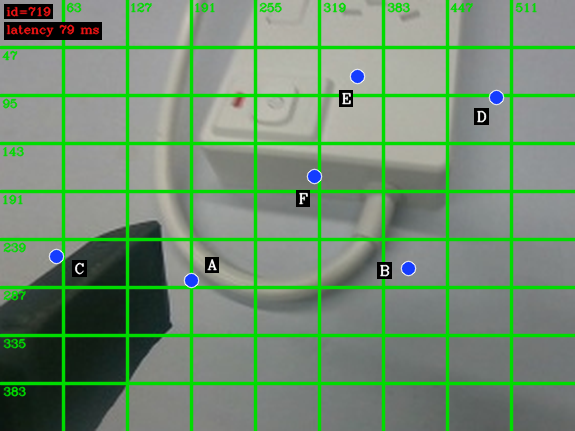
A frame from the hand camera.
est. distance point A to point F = 2.2 inches
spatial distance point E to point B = 2.9 inches
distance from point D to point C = 7.3 inches
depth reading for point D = 7.0 inches
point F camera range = 6.2 inches
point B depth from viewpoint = 5.8 inches
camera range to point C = 7.0 inches
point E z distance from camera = 6.5 inches
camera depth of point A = 6.3 inches
